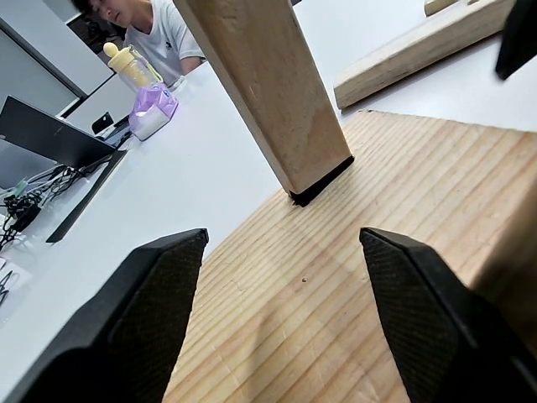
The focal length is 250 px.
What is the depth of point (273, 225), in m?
0.163
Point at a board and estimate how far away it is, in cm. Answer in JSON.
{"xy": [336, 278], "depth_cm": 11.6}
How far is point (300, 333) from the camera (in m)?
0.109
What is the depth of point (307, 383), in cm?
9.7
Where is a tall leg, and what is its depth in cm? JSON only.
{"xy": [268, 92], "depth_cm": 13.2}
